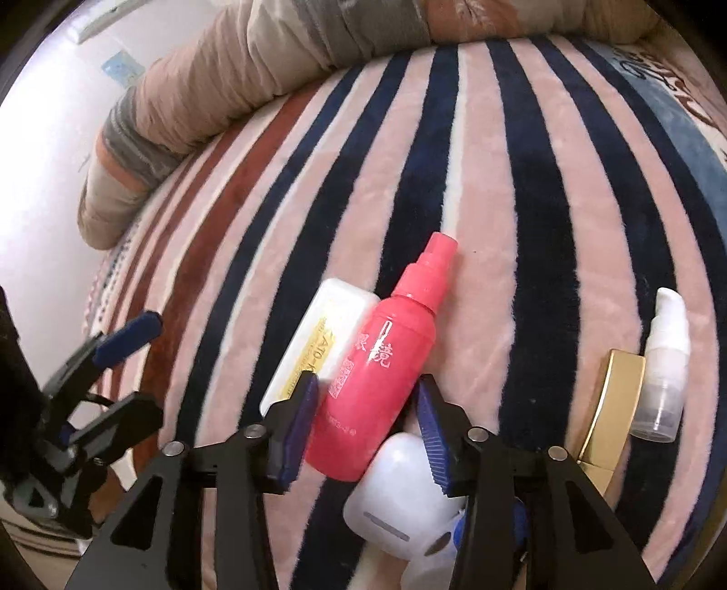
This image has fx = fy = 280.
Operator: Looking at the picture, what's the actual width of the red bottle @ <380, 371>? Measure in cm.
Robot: approx. 2.9 cm
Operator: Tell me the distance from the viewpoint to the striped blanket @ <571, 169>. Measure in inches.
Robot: approx. 4.6 in
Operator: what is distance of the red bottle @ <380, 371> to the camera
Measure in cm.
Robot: approx. 10.4 cm
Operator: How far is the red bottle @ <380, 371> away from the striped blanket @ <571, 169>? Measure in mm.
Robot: approx. 161 mm
